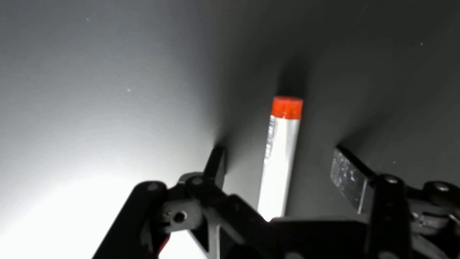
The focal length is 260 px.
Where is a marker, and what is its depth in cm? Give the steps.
Location: (280, 158)
Endpoints: (264, 155), (292, 160)
Size in the image = √((292 - 264)² + (160 - 155)²) = 28 px
True size ≈ 1.6 cm
Distance from the camera = focal length · true size / size in the image = 260 · 1.6 / 28 = 14.9 cm
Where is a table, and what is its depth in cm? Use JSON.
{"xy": [107, 72], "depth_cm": 14.5}
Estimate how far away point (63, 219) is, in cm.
17.4
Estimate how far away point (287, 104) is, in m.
0.14
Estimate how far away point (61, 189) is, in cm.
16.7
